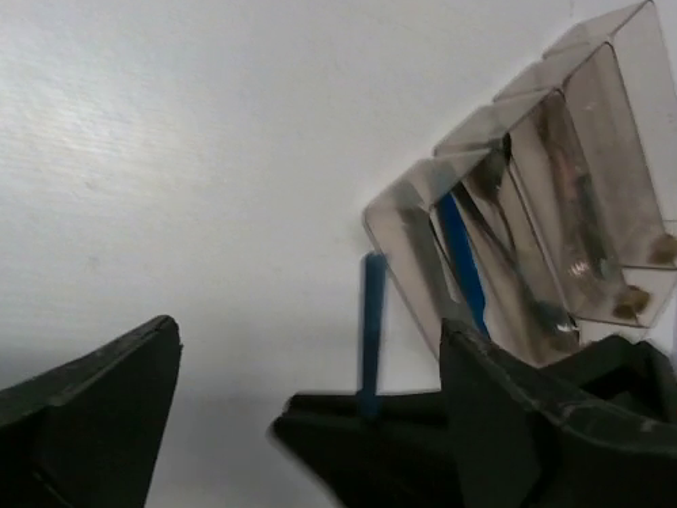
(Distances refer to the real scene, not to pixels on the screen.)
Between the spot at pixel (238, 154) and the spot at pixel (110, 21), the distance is 0.09m.
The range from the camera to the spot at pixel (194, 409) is 0.29m.
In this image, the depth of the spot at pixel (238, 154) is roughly 0.30m.
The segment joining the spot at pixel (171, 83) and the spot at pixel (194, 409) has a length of 0.18m.
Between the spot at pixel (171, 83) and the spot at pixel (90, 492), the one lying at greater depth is the spot at pixel (171, 83).
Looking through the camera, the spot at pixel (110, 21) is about 0.26m away.
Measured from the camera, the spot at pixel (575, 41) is 0.44m away.
